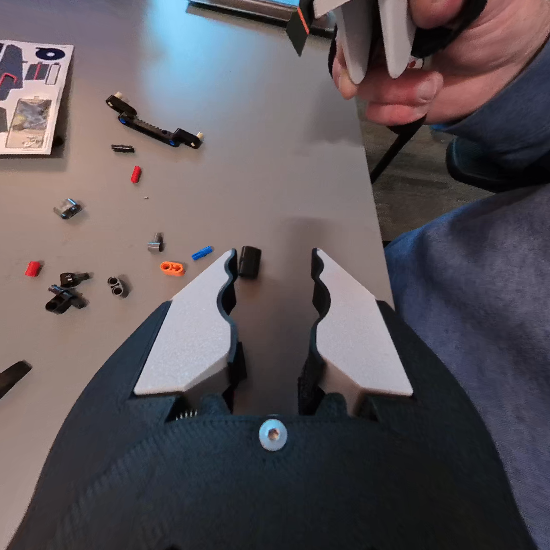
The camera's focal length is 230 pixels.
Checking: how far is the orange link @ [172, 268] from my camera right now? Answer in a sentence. The camera sees the orange link @ [172, 268] at a depth of 16.8 centimetres.
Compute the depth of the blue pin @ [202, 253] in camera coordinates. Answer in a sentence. The blue pin @ [202, 253] sits 17.6 centimetres from the camera.
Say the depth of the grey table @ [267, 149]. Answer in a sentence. The camera is separated from the grey table @ [267, 149] by 23.1 centimetres.
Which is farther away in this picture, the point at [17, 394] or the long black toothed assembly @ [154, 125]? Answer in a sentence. Of the point at [17, 394] and the long black toothed assembly @ [154, 125], the more distant from the viewpoint is the long black toothed assembly @ [154, 125].
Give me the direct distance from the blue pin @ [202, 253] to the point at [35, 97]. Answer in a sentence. The vector from the blue pin @ [202, 253] to the point at [35, 97] has a length of 20.2 centimetres.
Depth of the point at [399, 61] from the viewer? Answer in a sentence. The distance from the camera to the point at [399, 61] comes out to 13.3 centimetres.
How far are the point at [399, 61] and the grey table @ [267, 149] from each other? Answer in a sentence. Between the point at [399, 61] and the grey table @ [267, 149], the distance is 12.6 centimetres.
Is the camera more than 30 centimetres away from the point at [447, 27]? no
